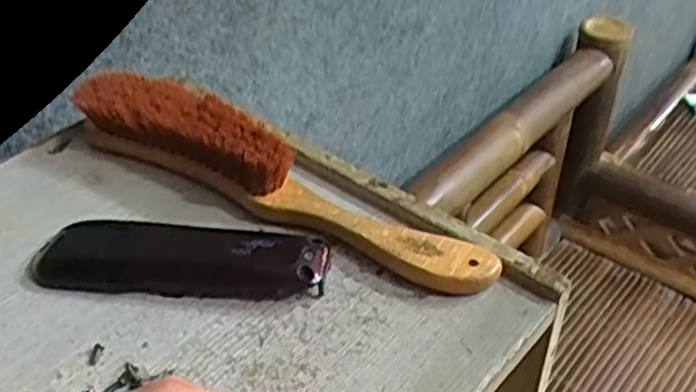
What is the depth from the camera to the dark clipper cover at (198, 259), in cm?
35.5
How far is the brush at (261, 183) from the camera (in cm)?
38.9
